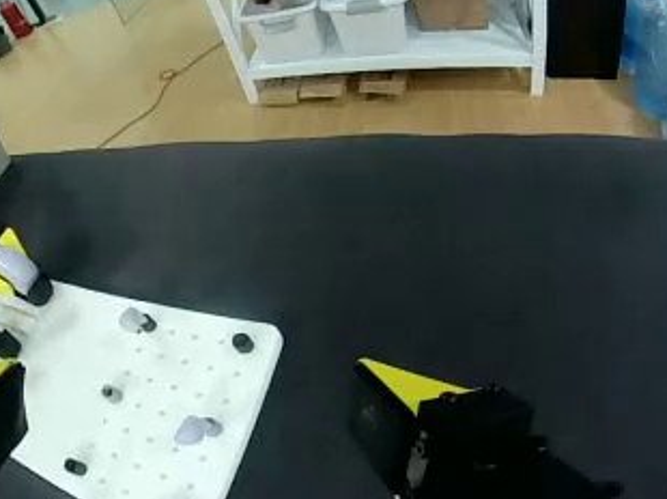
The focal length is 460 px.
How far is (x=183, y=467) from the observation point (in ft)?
0.814

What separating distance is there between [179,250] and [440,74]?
62.47 inches

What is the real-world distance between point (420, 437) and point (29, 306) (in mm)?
389

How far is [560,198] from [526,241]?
0.174ft

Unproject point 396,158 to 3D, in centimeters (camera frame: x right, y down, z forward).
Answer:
(5.6, -7.6, 38.5)

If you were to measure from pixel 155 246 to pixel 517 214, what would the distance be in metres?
0.299

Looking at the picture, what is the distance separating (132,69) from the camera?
2.240 metres

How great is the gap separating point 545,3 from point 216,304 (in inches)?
58.07

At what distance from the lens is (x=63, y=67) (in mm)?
2540

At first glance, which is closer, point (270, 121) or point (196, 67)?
point (270, 121)

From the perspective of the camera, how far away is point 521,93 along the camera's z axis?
1.532 m

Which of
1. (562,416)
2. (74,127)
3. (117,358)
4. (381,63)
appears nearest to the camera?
(562,416)

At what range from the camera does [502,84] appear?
1581 millimetres

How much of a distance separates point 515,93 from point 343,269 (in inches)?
59.21

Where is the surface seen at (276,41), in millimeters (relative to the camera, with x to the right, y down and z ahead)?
(-181, -764, 1553)

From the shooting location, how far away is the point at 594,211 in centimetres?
31.5

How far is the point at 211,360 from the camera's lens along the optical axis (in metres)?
0.292

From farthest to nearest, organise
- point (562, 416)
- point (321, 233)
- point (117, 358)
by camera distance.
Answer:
1. point (321, 233)
2. point (117, 358)
3. point (562, 416)

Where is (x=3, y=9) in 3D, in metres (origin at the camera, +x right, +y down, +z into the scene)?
(-3.013, -2.318, 3.036)

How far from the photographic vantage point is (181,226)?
38.1cm

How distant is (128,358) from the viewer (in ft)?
0.986

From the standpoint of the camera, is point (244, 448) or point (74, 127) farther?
point (74, 127)

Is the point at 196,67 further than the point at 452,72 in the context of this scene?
Yes
